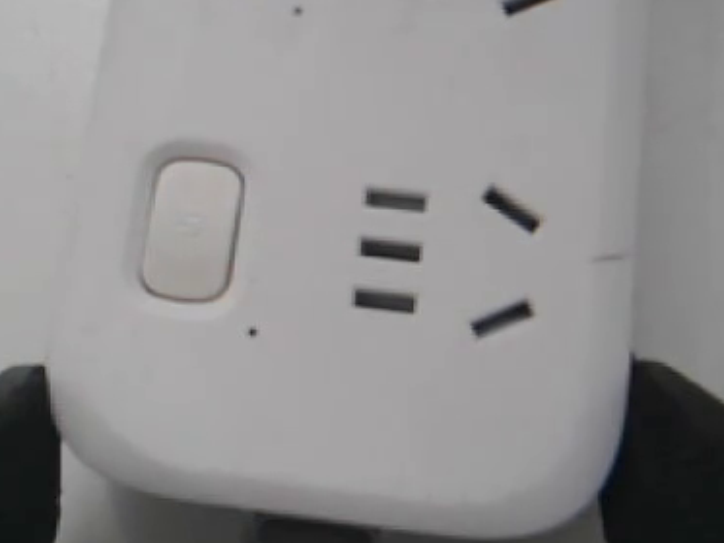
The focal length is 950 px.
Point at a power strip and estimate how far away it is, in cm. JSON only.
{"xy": [350, 303], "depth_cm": 10.9}
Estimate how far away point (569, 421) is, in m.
0.106
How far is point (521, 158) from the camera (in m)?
0.113
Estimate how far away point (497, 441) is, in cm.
10.5
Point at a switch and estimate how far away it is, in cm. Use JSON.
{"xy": [195, 220], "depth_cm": 11.2}
